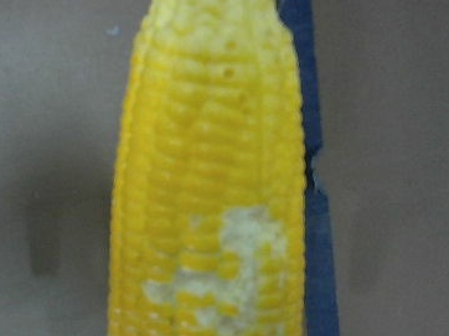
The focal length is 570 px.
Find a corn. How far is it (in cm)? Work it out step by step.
Pixel: (206, 301)
Edges: (115, 169), (303, 175)
Span in the image = sqrt((303 - 115)^2 + (175 - 169)^2) = 188 px
Actual span ≈ 4.3 cm
Distance = focal length * actual span / span in the image = 570 * 4.3 / 188 = 13.0 cm
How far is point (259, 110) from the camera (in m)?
0.12
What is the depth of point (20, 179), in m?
0.16
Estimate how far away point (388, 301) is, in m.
0.18
